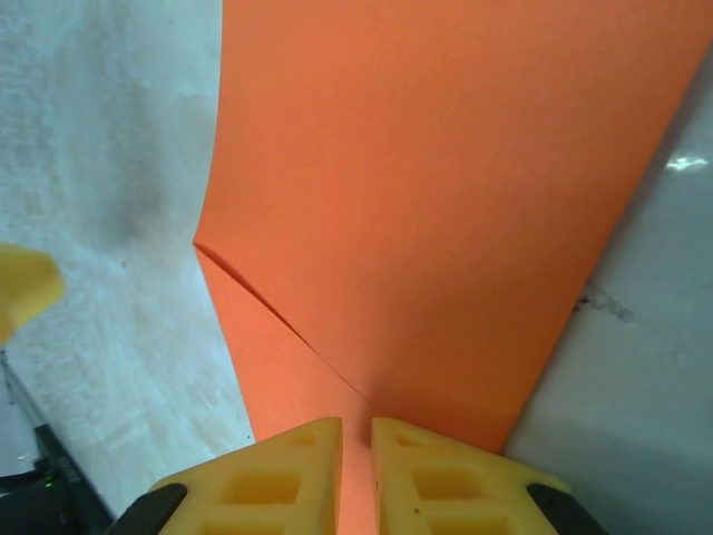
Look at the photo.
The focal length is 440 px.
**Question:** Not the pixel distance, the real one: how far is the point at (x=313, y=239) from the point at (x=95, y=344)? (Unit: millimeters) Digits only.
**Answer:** 200

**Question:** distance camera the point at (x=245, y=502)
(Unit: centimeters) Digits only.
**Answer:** 6.9

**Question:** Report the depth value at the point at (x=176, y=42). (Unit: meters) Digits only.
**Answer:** 0.123

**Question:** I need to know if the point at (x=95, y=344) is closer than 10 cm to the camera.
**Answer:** no

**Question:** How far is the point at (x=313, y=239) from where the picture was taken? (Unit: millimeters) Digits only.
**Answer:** 95

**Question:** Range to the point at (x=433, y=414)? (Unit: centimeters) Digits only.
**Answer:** 8.2

